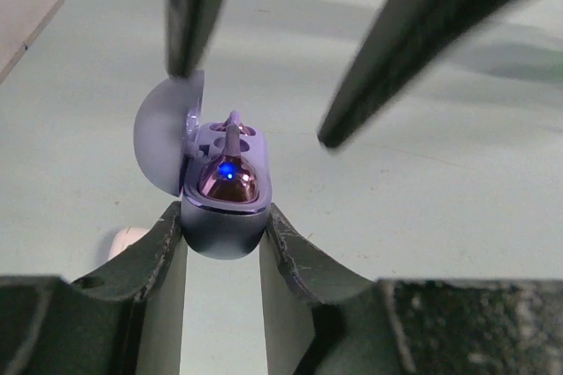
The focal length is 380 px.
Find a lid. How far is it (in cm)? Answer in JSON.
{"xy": [167, 118], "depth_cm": 11.3}
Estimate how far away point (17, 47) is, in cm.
57.3
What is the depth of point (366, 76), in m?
0.081
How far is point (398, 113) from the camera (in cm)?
44.5
